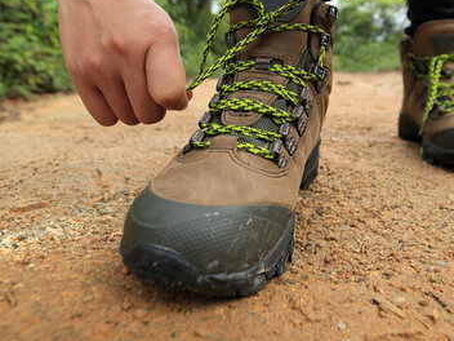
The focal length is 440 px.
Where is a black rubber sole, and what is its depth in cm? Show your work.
Location: (218, 283)
Opposite edges: (141, 278), (293, 234)
Apparent size = √((293 − 141)² + (278 − 234)²) = 158 px
Real size ≈ 8.8 cm
Distance = focal length × real size ÷ apparent size = 440 × 8.8 ÷ 158 = 24.5 cm
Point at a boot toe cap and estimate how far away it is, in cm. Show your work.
Location: (200, 238)
Opposite edges: (121, 242), (293, 233)
Apparent size = √((293 − 121)² + (242 − 233)²) = 172 px
Real size ≈ 9.9 cm
Distance = focal length × real size ÷ apparent size = 440 × 9.9 ÷ 172 = 25.3 cm
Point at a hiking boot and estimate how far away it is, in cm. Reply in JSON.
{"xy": [241, 144], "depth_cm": 31.3}
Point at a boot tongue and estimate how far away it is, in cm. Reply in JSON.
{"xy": [268, 43], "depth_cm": 36.6}
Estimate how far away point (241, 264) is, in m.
0.251
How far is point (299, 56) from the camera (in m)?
0.374
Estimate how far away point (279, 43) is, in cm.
36.6
